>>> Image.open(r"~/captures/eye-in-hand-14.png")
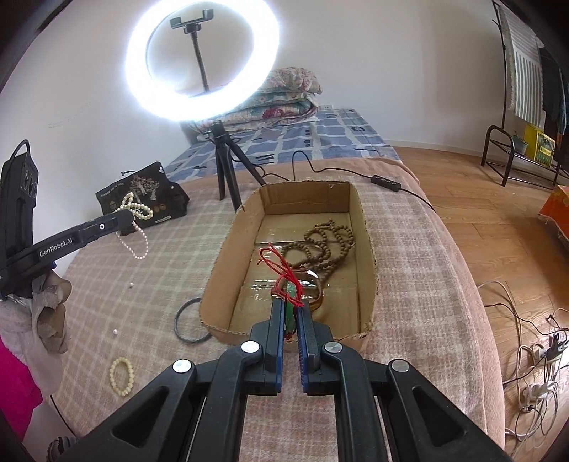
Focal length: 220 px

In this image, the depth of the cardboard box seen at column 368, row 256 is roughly twenty-three centimetres.
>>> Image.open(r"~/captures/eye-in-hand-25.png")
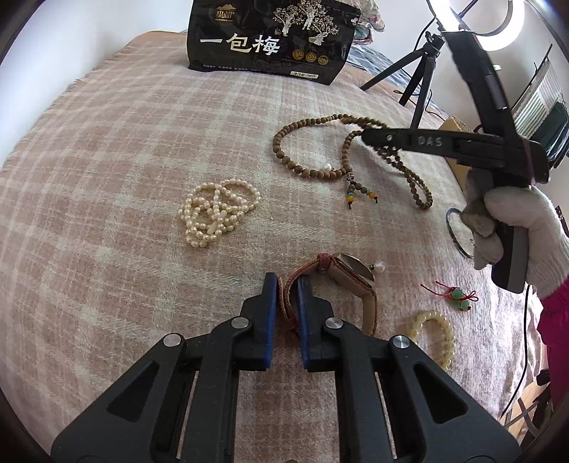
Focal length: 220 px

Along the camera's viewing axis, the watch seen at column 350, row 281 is twelve centimetres out.
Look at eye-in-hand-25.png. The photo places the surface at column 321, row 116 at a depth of twenty-three centimetres.
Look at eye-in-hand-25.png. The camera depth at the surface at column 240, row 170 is sixteen centimetres.
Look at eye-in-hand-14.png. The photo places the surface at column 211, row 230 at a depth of forty-two centimetres.
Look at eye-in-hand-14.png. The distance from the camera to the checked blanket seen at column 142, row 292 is thirty-two centimetres.
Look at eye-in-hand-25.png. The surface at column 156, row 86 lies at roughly nineteen centimetres from the camera.
